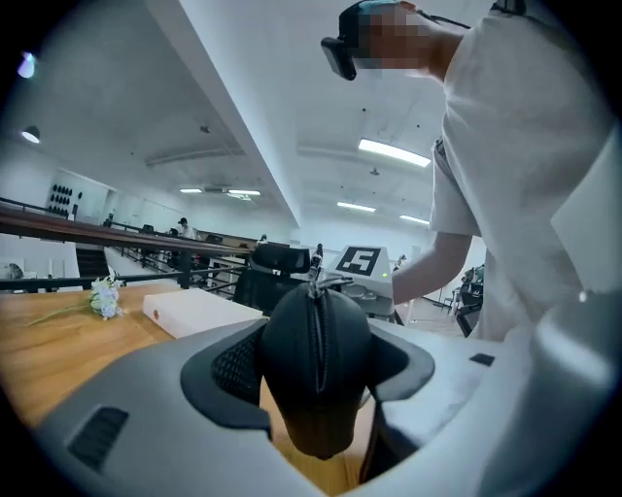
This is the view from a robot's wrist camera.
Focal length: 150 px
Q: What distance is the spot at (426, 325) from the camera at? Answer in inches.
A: 89.3
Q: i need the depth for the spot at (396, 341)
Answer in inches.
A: 2.6
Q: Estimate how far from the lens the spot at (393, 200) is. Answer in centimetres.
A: 407.3
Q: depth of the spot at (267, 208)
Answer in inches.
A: 183.9
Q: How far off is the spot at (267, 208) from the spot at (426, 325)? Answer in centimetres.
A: 525.0
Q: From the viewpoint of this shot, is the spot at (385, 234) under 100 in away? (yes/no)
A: No.
